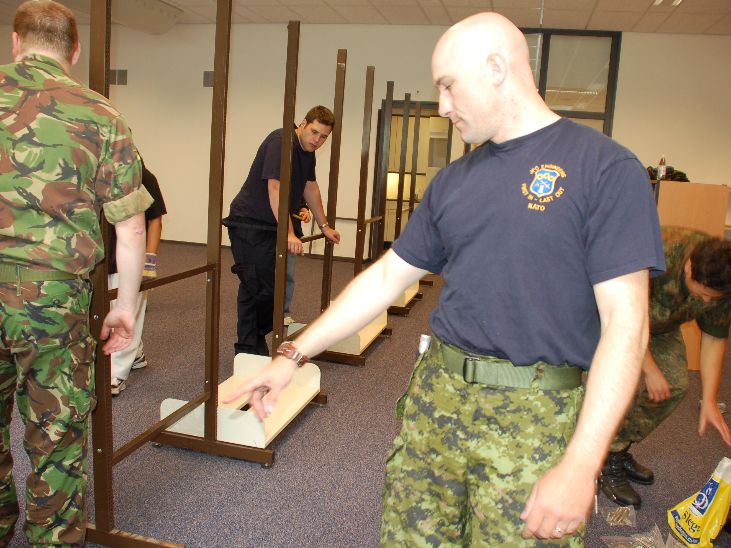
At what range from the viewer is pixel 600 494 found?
87.9 inches

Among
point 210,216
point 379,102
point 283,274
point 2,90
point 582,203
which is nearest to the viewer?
point 582,203

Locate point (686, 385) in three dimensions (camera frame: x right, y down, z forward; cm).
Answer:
(127, 44, 213)

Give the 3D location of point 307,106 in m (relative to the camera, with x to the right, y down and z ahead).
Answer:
(-0.80, -2.31, 7.44)

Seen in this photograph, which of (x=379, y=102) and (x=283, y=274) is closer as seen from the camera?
(x=283, y=274)

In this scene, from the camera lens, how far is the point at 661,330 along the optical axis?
212cm

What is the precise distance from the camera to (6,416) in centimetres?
147

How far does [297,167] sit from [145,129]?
5908 mm

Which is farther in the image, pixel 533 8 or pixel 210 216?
pixel 533 8

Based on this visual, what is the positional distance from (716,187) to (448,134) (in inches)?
152

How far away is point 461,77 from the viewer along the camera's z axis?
94 centimetres

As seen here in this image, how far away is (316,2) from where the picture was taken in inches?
253

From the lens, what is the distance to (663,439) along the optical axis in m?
2.74

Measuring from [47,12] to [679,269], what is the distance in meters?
2.16

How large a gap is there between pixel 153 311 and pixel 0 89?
3.31 m

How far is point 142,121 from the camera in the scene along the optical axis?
26.2ft

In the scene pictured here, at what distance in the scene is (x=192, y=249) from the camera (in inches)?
308

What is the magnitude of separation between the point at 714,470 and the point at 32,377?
2.54m

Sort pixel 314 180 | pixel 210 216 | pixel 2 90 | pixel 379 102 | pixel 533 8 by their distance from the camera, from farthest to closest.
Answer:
pixel 379 102, pixel 533 8, pixel 314 180, pixel 210 216, pixel 2 90

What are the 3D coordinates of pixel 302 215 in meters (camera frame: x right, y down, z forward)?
(-0.38, -0.35, 3.25)

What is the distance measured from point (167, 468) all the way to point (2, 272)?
1.16 m

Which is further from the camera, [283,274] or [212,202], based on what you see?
[283,274]

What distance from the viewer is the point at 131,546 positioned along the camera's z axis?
65.3 inches
